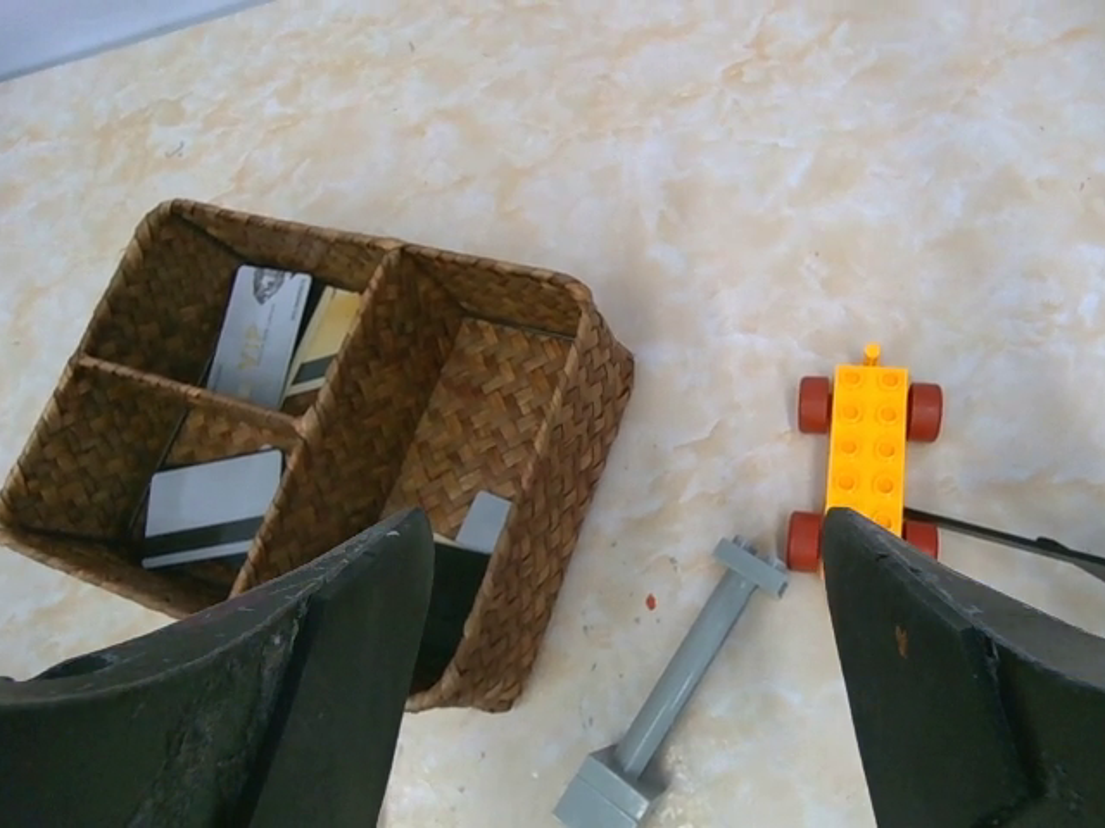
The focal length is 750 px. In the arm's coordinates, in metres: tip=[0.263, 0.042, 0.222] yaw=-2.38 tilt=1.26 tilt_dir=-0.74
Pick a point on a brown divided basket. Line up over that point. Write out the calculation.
Brown divided basket: pixel (465, 406)
Going straight down, the gripper lands at: (733, 627)
Error right in the image ≈ -0.142 m
Error up in the image ≈ 0.121 m
Image right, in the arm's axes = (cos(yaw), sin(yaw)) = (cos(-2.38), sin(-2.38)) = (-0.724, -0.690)
Image up, in the arm's axes = (-sin(yaw), cos(yaw)) = (0.690, -0.724)
Move = error right × image right + error up × image up = -0.142 × (-0.724, -0.690) + 0.121 × (0.690, -0.724) = (0.186, 0.010) m
Goal = tip + move = (0.263, 0.042) + (0.186, 0.010) = (0.449, 0.052) m
Distance to move = √(0.186² + 0.010²) = 0.186 m
Already lined up (within 0.02 m)? 0.186 ≥ 0.02, so no
